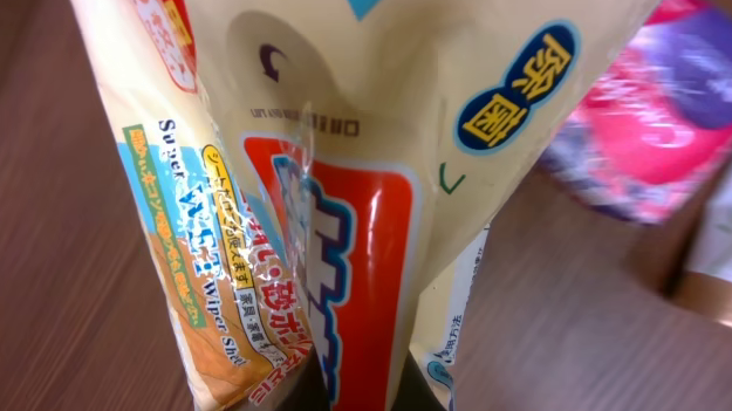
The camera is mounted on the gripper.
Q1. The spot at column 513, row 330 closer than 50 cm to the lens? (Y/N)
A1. Y.

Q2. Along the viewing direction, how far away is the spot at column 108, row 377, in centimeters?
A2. I'd say 32.8 cm.

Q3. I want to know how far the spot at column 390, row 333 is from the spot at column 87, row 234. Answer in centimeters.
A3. About 35.4 cm apart.

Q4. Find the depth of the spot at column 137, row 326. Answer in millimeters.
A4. 322 mm, roughly.

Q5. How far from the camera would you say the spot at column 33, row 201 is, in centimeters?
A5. It's about 32.1 cm away.

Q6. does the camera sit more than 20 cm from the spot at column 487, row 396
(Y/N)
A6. Y.

